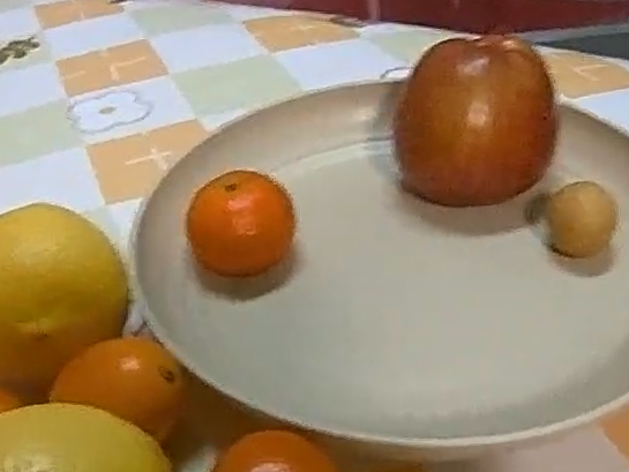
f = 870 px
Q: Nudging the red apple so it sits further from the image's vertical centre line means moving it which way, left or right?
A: right
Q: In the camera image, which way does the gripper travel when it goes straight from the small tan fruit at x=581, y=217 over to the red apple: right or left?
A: left
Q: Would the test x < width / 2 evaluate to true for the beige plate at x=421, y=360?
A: no
